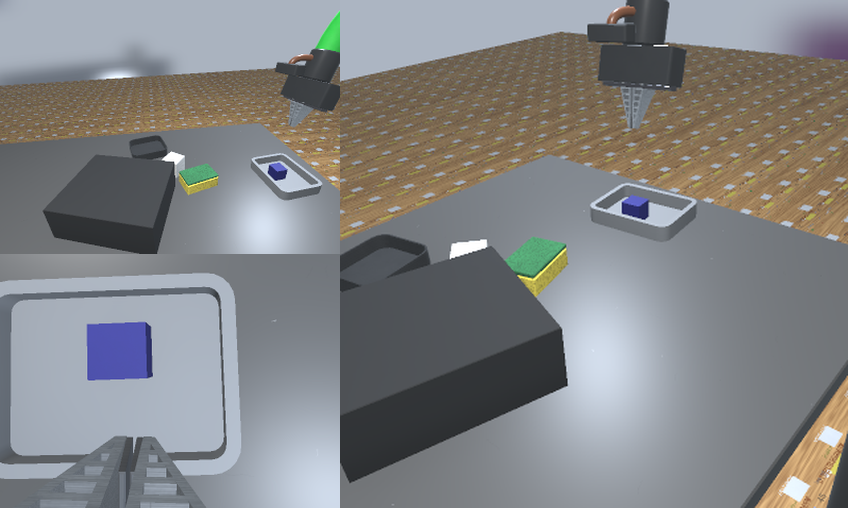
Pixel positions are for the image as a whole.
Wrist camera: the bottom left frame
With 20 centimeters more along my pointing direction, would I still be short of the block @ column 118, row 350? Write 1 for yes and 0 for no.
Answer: 0
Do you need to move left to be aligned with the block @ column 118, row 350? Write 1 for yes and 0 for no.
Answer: 1
